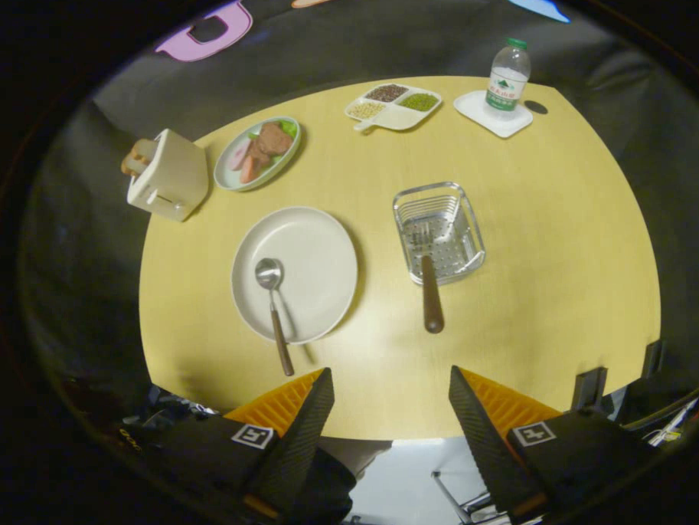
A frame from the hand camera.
The fork located at (428, 280) and the round white plate located at (315, 250): which of them is farther from the lens?
Answer: The round white plate.
how far is the fork located at (428, 280) from the wooden-handled steel spoon located at (275, 311) in real life
Report lengths in inches.
Answer: 9.0in.
What is the distance between the camera and the wooden-handled steel spoon located at (275, 311) in inches?
Answer: 13.2in.
The round white plate located at (315, 250) is how far from the spot at (252, 399) in inches?
Answer: 12.1in.
